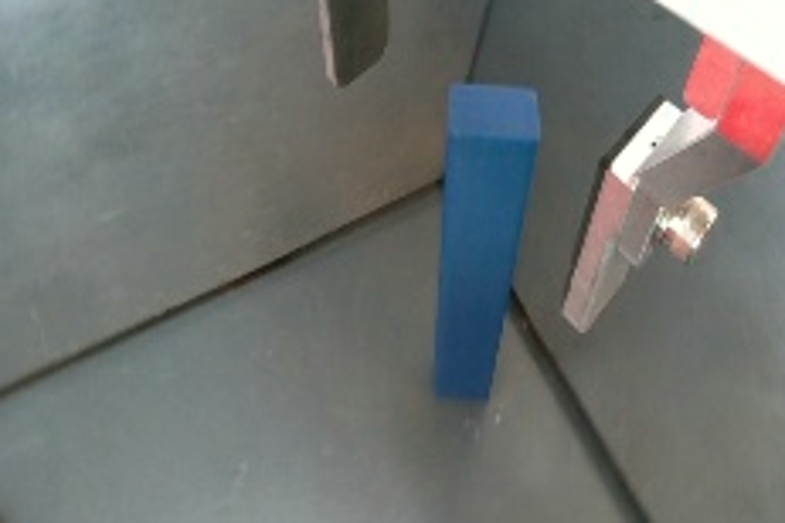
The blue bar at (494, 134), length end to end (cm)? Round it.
15
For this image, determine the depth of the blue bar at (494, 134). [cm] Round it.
18
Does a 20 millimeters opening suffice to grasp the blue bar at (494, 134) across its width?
No
